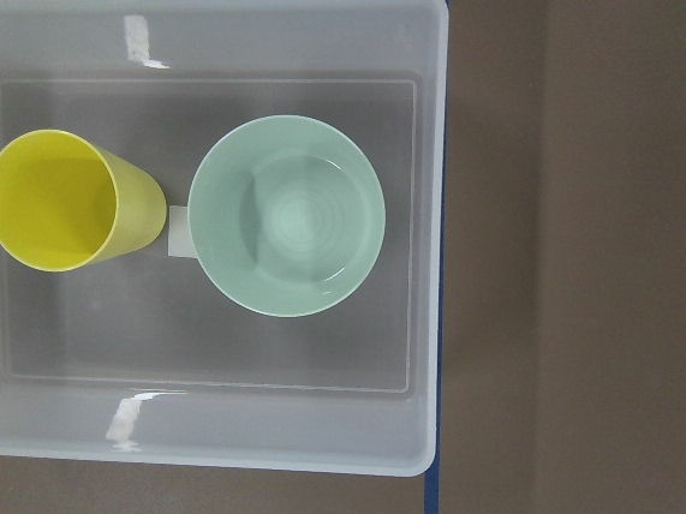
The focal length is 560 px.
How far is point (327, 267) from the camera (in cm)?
38.3
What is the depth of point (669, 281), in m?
0.371
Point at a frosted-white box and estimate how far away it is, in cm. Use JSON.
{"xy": [431, 302], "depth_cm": 28.3}
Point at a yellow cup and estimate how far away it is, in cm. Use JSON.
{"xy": [66, 198], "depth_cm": 35.9}
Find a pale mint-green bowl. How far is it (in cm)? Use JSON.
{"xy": [288, 216], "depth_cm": 38.2}
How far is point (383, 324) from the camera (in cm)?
38.7
